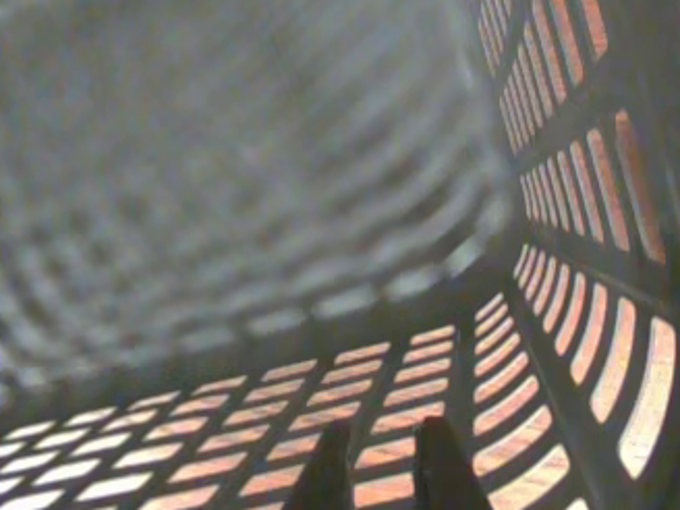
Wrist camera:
Q: What's the depth of the spot at pixel 54,322 in this frame? Reply in plain English.
A: Approximately 15.0 inches.
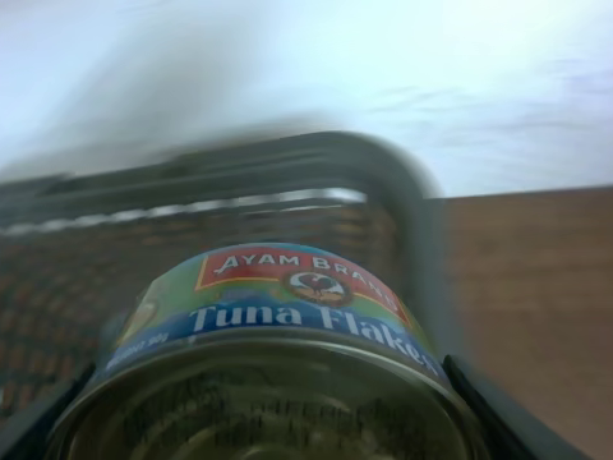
Q: What's the depth of the spot at pixel 483,27 in this frame? Reply in plain English.
A: Approximately 12.7 inches.
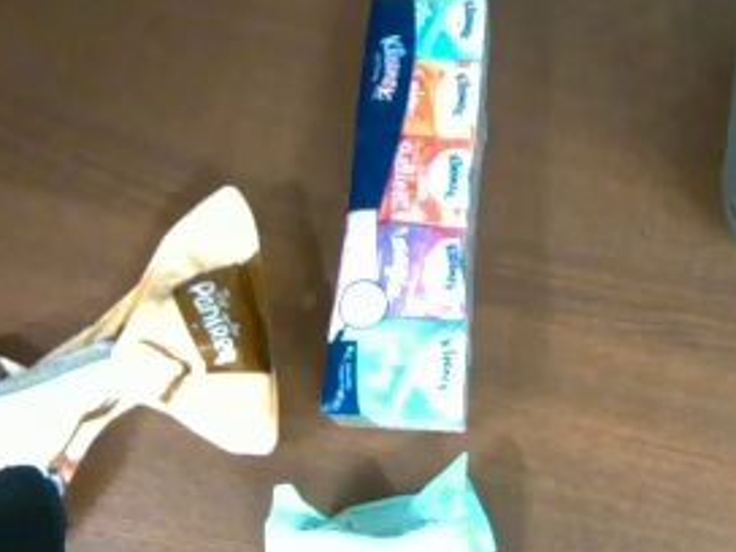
Q: What's the depth of the spot at pixel 253,79 in this frame? Reply in plain English.
A: Approximately 23.7 inches.
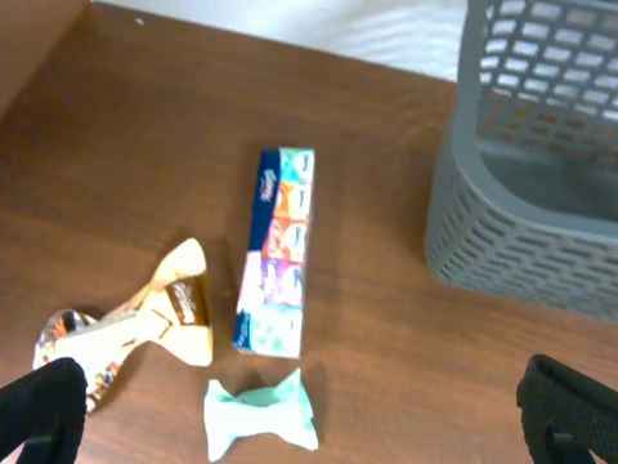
Q: What's the depth of the spot at pixel 446,263 in this frame? Reply in plain English.
A: Approximately 18.3 inches.
